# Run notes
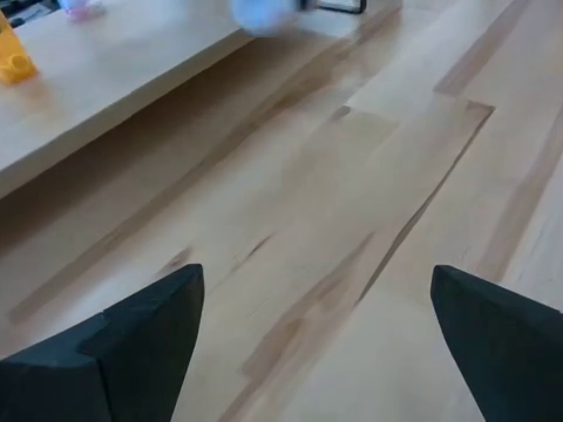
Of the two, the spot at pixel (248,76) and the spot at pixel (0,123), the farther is the spot at pixel (248,76).
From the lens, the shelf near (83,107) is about 21.5 cm away.
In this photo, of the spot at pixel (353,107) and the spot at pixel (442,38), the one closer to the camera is the spot at pixel (353,107).
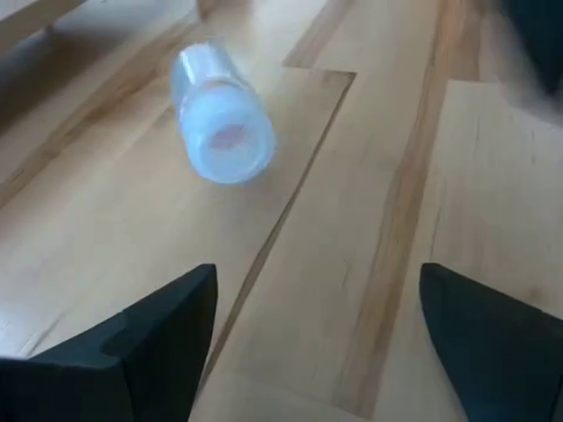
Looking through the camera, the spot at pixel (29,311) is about 12.2 cm away.
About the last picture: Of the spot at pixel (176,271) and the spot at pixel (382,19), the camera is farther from the spot at pixel (382,19).
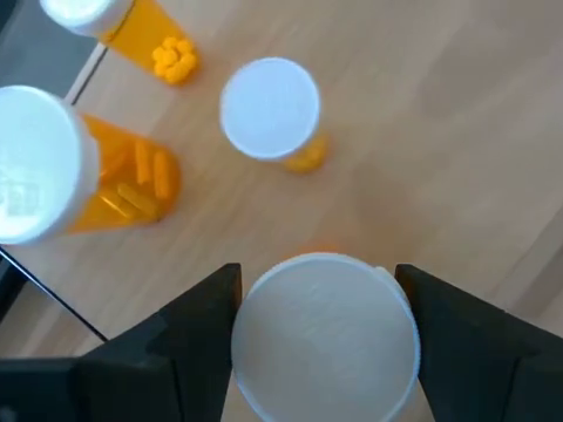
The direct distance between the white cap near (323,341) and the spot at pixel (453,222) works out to 8.8 cm.
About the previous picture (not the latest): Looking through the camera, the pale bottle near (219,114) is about 12.9 cm away.
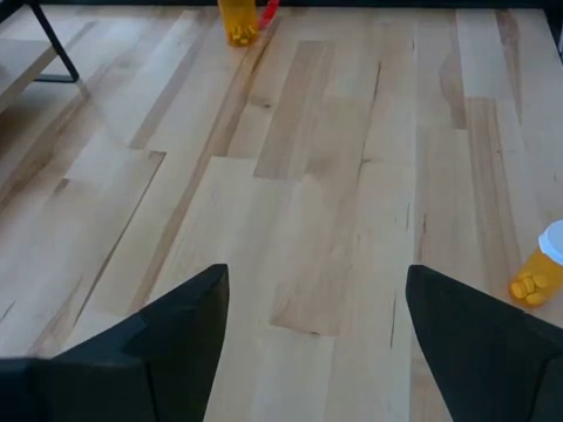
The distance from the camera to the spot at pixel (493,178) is 30.1 cm.
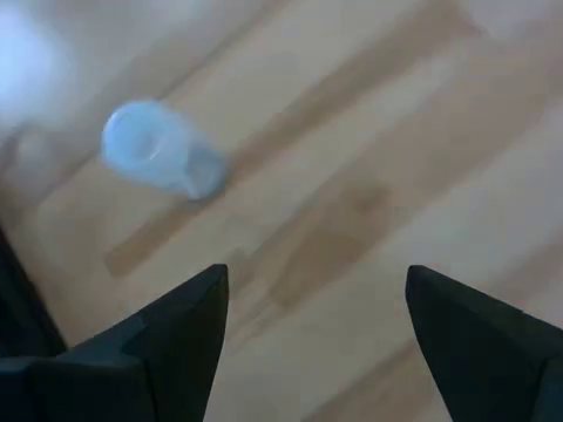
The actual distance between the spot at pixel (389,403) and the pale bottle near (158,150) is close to 15.7 cm.
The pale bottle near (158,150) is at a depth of 15.6 cm.
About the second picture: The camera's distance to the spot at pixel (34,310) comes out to 12.2 cm.
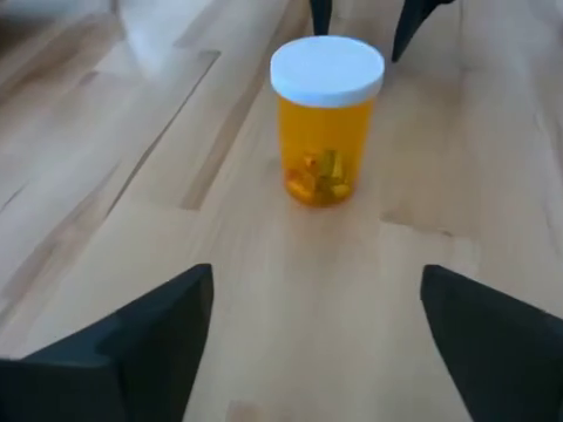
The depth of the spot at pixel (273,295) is 15.8 cm.
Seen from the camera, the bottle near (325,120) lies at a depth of 14.8 cm.
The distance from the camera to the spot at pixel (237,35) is 31.1 cm.
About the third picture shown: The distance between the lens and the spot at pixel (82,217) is 11.2 cm.
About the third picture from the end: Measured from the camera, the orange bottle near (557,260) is 19.3 cm away.
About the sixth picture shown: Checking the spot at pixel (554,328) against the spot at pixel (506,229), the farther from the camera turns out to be the spot at pixel (506,229).
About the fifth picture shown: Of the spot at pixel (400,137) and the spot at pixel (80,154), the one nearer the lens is the spot at pixel (400,137).
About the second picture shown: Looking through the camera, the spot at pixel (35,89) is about 22.5 cm away.
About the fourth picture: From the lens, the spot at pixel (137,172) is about 34.3 cm away.
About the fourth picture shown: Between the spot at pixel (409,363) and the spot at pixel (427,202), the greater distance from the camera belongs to the spot at pixel (427,202).
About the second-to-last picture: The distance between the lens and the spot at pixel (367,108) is 19.6 cm.
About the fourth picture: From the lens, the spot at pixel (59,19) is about 54.2 cm away.
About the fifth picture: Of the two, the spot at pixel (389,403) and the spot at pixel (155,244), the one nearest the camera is the spot at pixel (389,403).
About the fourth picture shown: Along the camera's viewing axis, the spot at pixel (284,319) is 24.7 cm out.
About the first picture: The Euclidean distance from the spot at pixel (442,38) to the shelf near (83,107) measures 27.8 cm.
